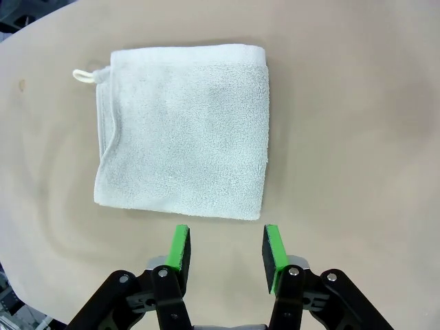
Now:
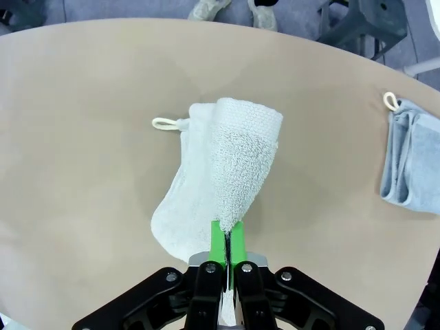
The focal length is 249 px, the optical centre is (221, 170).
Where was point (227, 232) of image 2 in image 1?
moved
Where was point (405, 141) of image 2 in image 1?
out of view
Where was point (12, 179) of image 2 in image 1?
[93, 179]
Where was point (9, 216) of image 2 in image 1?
[94, 225]
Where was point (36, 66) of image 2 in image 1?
[102, 34]
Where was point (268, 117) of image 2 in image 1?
moved
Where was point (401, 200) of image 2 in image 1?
out of view
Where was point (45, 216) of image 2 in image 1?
[148, 217]
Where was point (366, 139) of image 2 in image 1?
out of view
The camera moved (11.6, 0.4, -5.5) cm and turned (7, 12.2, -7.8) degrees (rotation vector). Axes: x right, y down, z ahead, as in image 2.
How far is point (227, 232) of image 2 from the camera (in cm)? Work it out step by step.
Match in image 1: it moved, so can't triangulate
Estimated depth: about 13.5 cm
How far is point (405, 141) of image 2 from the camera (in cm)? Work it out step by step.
Match in image 1: out of view, so can't triangulate
Estimated depth: about 29.4 cm
